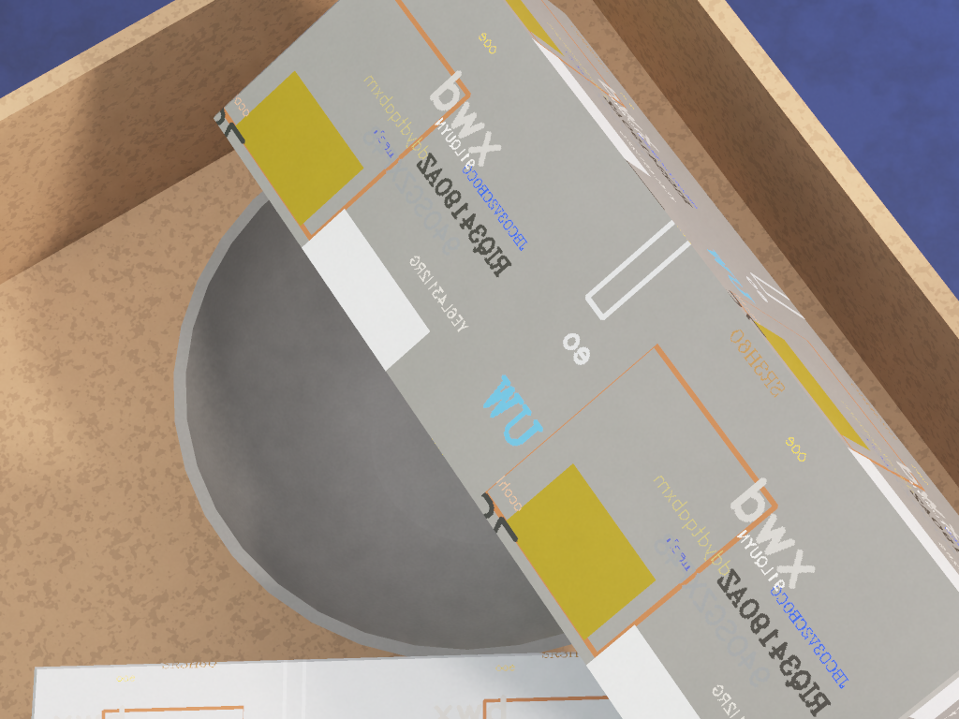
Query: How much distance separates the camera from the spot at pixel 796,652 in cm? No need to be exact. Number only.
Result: 51
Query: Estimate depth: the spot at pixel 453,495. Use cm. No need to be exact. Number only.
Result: 67
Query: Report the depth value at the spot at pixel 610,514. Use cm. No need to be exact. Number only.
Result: 53
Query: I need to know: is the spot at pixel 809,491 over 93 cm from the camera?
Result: no
